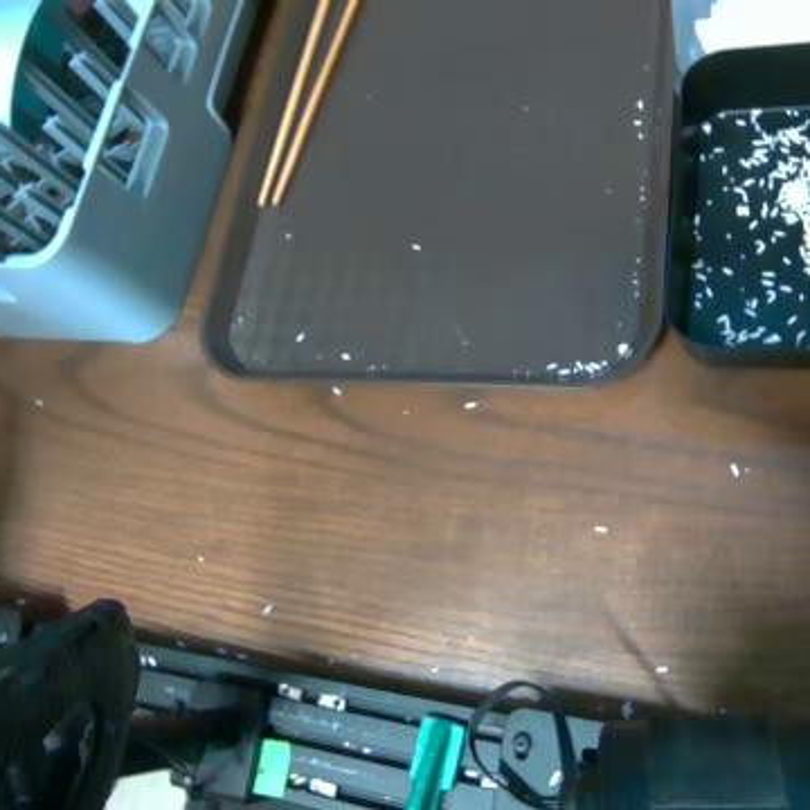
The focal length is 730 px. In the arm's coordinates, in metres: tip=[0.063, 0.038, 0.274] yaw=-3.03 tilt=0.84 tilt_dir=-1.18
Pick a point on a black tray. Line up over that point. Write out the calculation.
Black tray: pixel (451, 262)
Where the gripper would land: (658, 681)
Offset right in the image ≈ -0.109 m
Offset up in the image ≈ 0.245 m
Image right, in the arm's axes = (cos(yaw), sin(yaw)) = (cos(-3.03), sin(-3.03)) = (-0.994, -0.111)
Image up, in the arm's axes = (-sin(yaw), cos(yaw)) = (0.111, -0.994)
Move = offset right × image right + offset up × image up = -0.109 × (-0.994, -0.111) + 0.245 × (0.111, -0.994) = (0.136, -0.231) m
Goal = tip + move = (0.063, 0.038) + (0.136, -0.231) = (0.199, -0.193) m
Length of the move = √(0.136² + (-0.231)²) = 0.268 m
Already lined up (within 0.02 m)? 0.268 ≥ 0.02, so no
